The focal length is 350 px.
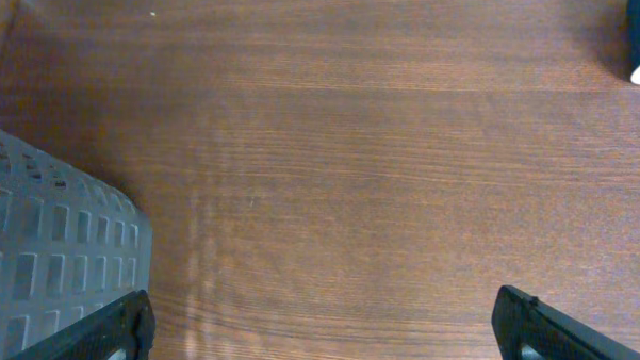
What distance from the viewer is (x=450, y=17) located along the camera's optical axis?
40.8cm

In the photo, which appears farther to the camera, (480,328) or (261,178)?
(261,178)

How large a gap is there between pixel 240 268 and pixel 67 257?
0.517 feet

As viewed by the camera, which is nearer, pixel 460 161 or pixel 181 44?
pixel 460 161

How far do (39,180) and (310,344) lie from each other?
261mm

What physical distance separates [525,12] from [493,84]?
0.102m

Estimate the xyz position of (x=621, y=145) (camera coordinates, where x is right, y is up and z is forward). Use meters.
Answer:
(0.307, 0.035, 0.344)

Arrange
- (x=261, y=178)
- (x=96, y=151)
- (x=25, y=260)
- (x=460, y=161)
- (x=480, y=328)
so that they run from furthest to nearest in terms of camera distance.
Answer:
(x=96, y=151) > (x=261, y=178) > (x=460, y=161) > (x=480, y=328) > (x=25, y=260)

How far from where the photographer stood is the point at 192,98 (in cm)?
42.8

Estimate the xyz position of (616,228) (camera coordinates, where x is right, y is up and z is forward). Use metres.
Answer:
(0.286, -0.047, 0.325)

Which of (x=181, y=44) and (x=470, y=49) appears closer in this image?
(x=470, y=49)

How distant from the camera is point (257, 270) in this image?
1.188ft

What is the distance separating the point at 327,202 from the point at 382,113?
0.119 metres

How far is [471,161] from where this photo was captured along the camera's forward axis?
1.185 feet

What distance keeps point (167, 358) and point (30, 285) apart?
0.603ft

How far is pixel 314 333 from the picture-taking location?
0.338m

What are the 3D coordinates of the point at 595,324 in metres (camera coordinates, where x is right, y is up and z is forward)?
(0.252, -0.132, 0.307)

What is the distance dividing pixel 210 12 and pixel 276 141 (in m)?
0.209

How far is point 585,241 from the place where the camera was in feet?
1.069

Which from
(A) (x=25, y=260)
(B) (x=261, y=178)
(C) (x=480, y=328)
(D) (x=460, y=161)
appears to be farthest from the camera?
(B) (x=261, y=178)

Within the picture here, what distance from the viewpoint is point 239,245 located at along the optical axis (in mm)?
372

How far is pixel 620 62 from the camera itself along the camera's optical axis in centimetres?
36.6

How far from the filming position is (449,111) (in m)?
0.379
